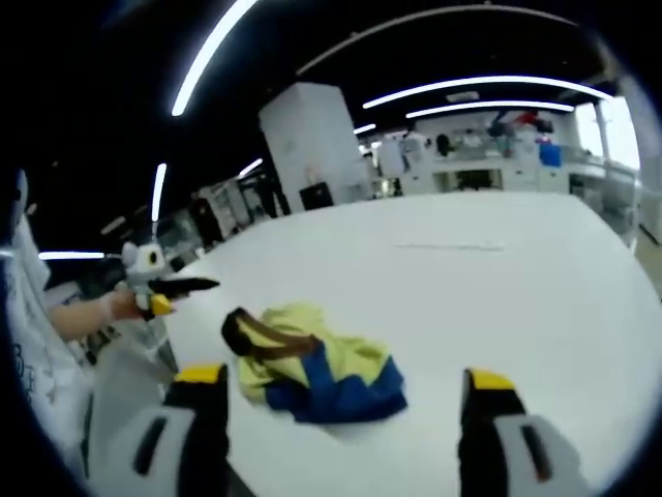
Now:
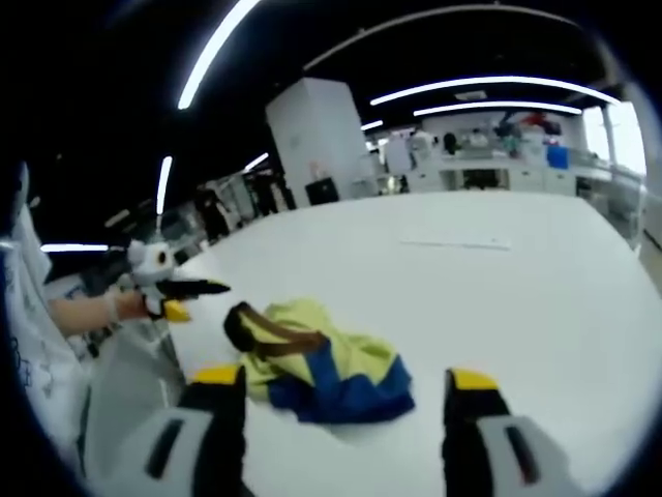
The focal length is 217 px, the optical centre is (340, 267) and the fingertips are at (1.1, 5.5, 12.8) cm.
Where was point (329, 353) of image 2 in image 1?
[323, 355]
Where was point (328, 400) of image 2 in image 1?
[323, 401]
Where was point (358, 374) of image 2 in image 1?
[351, 375]
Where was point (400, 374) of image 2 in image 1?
[393, 374]
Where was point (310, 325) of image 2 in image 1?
[305, 329]
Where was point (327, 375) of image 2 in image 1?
[321, 376]
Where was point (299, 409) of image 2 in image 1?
[295, 410]
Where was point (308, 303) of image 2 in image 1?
[304, 308]
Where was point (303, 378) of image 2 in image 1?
[299, 380]
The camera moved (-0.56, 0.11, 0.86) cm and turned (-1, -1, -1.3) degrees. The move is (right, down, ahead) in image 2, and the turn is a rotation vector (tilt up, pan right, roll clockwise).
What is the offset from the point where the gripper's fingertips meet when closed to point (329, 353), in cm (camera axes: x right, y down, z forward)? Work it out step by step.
Match in image 1: (323, 355)
Lens distortion: small
Without the rotation = (323, 355) rotated by (1, 1, 1.3) degrees = (325, 350)
Shift in x = 325 - 329 = -4 px, too small to triangulate
Estimated depth ~ 23.2 cm
Right of the camera ~ -1.3 cm
Down from the camera ~ 9.7 cm
Offset = (right, down, depth) - fingertips = (-1.3, 9.7, 23.2) - (1.1, 5.5, 12.8) = (-2.4, 4.2, 10.4) cm
Between the fingers? no
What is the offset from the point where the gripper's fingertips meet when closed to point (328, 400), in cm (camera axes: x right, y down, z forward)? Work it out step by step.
Match in image 1: (323, 401)
Lens distortion: too large to triangulate
Estimated depth ~ 18.7 cm
Right of the camera ~ -1.2 cm
Down from the camera ~ 13.2 cm
Offset = (right, down, depth) - fingertips = (-1.2, 13.2, 18.7) - (1.1, 5.5, 12.8) = (-2.3, 7.7, 5.9) cm
Between the fingers? no
